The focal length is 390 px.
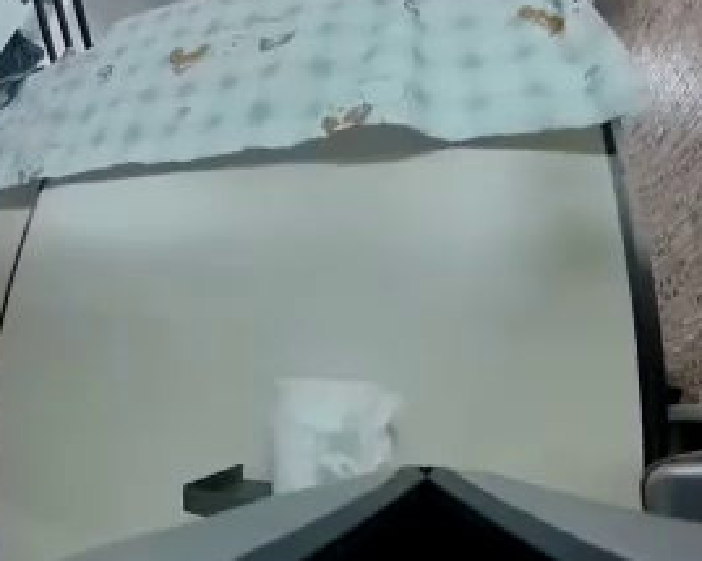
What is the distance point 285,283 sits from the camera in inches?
17.31

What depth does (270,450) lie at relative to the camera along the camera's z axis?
0.385m

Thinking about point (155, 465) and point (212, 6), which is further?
point (212, 6)

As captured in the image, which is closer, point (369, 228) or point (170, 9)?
point (369, 228)

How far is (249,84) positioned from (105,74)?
38.1cm

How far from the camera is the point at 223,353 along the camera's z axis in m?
0.433

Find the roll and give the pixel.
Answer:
[330, 431]

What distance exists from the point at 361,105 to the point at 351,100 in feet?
0.064

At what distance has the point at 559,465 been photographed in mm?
309

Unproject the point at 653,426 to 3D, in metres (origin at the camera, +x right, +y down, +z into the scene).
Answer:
(0.286, 0.146, 0.298)

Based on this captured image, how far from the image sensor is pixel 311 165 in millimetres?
483

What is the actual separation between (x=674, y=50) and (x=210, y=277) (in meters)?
3.381

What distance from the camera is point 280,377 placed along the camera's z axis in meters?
0.406

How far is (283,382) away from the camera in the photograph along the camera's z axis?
399mm

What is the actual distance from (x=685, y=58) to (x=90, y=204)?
3329mm

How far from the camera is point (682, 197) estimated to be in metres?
2.115

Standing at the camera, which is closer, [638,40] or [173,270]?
[173,270]

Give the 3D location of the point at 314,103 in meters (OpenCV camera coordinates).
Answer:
(-0.052, -0.230, 0.488)
